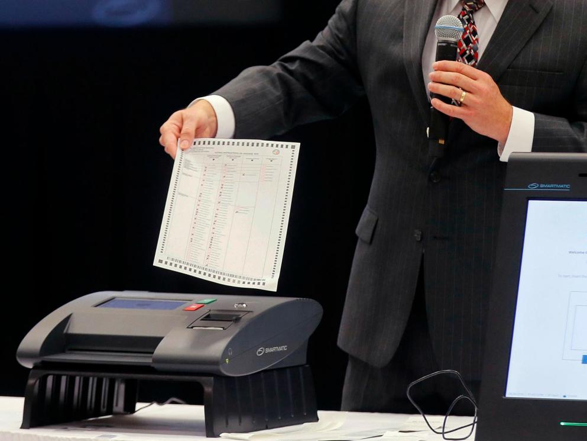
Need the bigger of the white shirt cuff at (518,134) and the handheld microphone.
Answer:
The handheld microphone
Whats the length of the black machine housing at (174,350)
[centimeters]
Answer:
44 cm
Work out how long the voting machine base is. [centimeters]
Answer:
44 cm
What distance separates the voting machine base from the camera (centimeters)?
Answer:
200 cm
